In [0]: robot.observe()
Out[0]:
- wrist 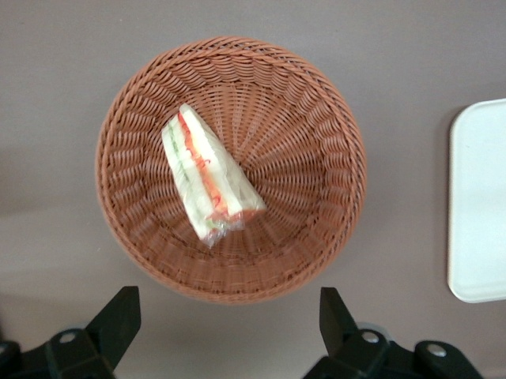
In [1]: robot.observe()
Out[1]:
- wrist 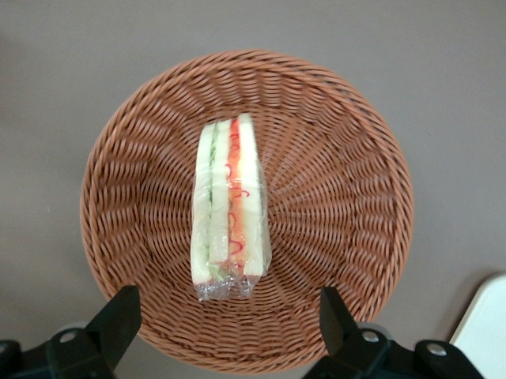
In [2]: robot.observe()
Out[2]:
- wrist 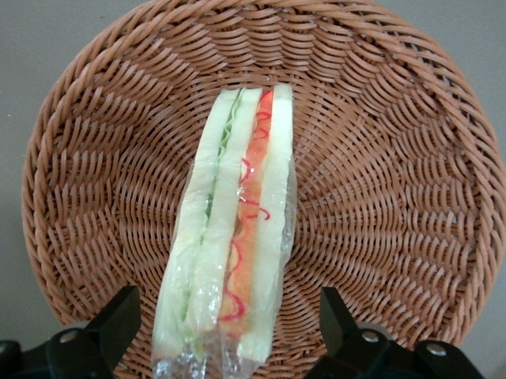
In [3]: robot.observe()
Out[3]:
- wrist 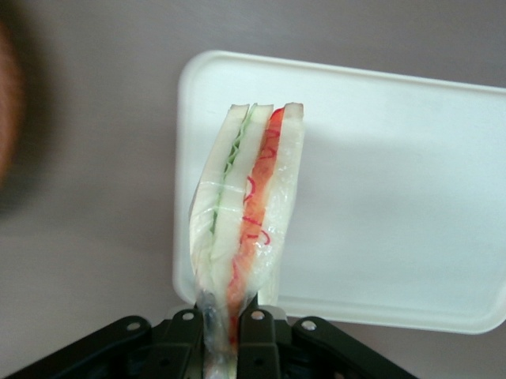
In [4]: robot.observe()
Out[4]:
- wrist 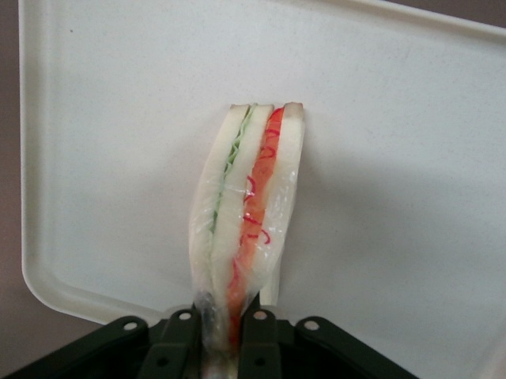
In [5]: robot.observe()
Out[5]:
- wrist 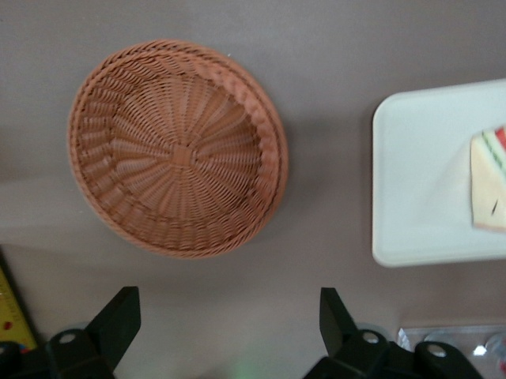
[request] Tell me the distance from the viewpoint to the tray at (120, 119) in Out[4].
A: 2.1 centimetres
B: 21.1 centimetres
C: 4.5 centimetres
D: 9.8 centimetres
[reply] B
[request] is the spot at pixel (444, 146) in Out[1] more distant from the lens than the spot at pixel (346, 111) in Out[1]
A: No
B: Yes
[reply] B
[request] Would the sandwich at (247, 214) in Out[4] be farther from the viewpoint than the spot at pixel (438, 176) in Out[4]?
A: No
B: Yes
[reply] A
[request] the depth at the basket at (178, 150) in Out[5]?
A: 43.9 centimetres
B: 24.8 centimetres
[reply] A
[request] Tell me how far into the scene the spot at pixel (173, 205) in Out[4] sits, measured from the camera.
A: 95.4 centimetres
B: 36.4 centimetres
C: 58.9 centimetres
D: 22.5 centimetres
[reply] D
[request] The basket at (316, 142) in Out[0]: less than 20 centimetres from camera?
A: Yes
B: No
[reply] B
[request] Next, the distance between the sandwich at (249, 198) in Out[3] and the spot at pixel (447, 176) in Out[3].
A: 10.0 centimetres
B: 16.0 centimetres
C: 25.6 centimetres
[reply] C
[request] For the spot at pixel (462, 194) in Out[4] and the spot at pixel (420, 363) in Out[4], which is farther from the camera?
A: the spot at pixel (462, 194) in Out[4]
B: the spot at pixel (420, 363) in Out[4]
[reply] B
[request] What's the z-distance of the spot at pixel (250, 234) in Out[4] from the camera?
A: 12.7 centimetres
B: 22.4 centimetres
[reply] A
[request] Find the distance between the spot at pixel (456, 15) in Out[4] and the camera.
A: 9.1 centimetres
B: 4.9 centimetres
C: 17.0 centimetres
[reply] C
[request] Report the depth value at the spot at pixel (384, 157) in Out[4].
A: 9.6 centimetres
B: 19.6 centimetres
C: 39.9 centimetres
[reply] B
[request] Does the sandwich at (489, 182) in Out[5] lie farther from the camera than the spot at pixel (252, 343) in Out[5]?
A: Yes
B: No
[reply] B
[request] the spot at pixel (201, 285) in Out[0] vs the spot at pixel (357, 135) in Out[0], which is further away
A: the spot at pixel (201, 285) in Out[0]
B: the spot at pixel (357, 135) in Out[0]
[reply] A
